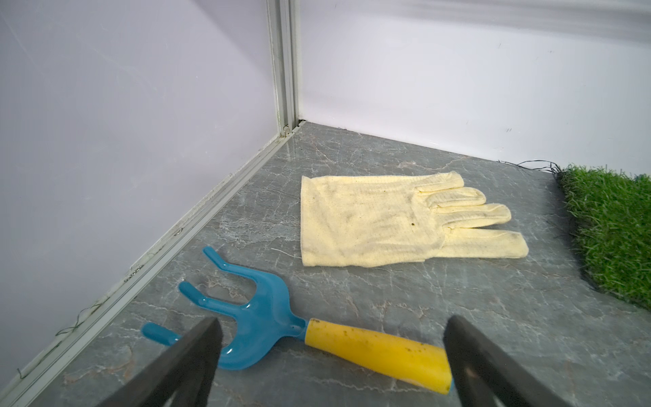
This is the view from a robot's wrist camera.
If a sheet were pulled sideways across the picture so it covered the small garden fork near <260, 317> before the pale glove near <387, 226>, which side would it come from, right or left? left
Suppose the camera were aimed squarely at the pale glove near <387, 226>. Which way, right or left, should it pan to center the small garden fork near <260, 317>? left
